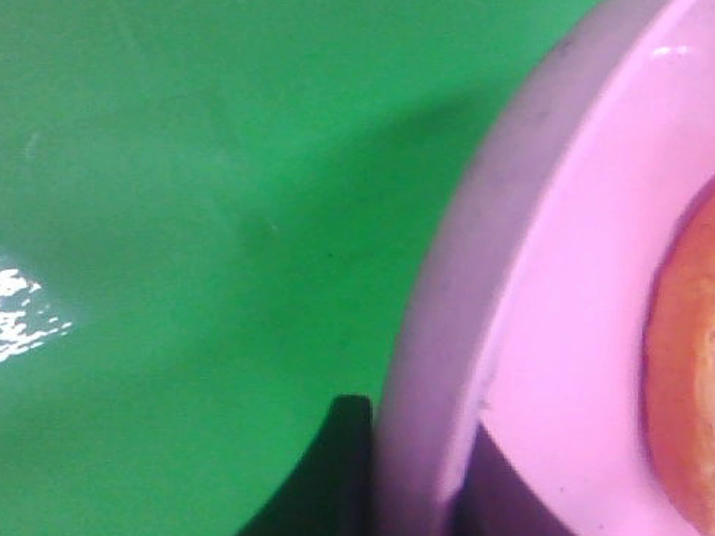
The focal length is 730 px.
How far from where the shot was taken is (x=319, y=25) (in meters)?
0.228

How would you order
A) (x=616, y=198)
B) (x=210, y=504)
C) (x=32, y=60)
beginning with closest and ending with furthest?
(x=616, y=198) → (x=32, y=60) → (x=210, y=504)

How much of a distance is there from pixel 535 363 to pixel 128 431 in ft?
0.440

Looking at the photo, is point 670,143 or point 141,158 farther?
point 141,158

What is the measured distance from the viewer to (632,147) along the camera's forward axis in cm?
14.4

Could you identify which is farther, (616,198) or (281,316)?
(281,316)

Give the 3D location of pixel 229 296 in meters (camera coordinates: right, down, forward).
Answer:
(-0.040, 0.009, 0.231)

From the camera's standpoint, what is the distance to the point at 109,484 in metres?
0.223

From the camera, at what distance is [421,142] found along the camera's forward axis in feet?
0.846

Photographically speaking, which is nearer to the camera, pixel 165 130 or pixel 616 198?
pixel 616 198

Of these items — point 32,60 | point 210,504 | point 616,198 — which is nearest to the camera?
point 616,198

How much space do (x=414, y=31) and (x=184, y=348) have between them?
0.129 m

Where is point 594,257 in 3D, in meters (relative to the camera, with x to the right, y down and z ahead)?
(0.049, -0.002, 0.147)

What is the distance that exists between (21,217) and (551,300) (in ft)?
0.458

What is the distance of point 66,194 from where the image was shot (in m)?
0.202

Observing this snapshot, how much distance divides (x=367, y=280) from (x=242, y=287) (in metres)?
0.048

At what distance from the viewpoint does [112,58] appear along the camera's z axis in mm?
201

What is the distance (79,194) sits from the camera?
0.204 metres

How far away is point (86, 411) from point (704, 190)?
17.5 cm

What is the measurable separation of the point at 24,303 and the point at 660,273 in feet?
0.534

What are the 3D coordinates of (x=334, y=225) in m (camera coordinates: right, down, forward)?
(-0.008, -0.015, 0.246)

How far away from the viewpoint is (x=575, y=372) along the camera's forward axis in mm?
150

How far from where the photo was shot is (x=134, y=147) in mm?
209
